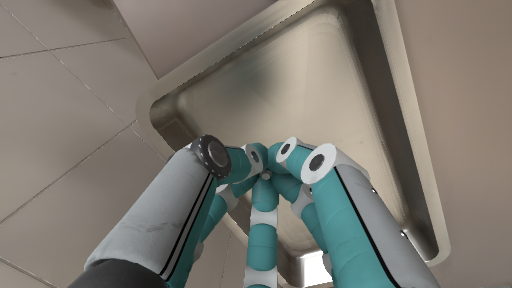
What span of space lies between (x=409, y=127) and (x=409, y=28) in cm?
6.9

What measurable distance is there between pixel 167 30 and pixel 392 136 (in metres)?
0.19

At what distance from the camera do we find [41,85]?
15.16 inches

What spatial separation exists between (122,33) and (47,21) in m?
0.21

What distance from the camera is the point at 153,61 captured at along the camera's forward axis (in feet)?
0.58

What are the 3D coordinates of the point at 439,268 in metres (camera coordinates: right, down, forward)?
(0.237, 0.161, 0.283)

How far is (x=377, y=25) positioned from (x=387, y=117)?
7.3 cm

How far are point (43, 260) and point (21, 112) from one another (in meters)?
0.23

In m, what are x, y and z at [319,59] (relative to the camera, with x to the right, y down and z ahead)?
(0.048, -0.064, 0.165)

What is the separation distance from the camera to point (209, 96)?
186 mm

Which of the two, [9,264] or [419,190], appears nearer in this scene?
[419,190]

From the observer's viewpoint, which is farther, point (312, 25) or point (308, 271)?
point (308, 271)

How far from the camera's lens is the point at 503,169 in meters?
0.20

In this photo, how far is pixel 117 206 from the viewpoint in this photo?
39.6 centimetres

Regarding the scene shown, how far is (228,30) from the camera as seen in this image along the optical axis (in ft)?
0.53

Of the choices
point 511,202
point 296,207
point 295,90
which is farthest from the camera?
point 511,202

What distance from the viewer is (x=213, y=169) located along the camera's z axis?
7.5 cm

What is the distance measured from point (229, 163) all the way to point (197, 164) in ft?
0.06

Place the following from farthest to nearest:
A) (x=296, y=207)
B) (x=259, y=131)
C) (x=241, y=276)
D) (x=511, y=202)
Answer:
1. (x=241, y=276)
2. (x=511, y=202)
3. (x=259, y=131)
4. (x=296, y=207)

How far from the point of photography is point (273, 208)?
13.5cm

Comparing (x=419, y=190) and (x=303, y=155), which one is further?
(x=419, y=190)

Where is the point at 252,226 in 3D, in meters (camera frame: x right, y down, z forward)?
(-0.002, 0.050, 0.132)

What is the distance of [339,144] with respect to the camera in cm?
20.0
